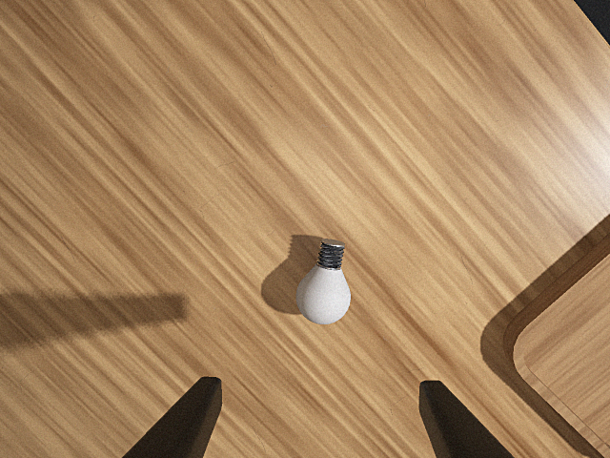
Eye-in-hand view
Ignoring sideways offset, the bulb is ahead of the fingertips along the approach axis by 8.6 cm.
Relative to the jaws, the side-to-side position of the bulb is 0.3 cm right.
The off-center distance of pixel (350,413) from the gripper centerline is 1.9 cm right.
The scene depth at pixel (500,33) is 24.7 cm.
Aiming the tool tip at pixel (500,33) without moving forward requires 9.4 cm right and 14.4 cm up.
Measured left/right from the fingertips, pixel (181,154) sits 7.9 cm left.
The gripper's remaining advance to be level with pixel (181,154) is 11.5 cm.
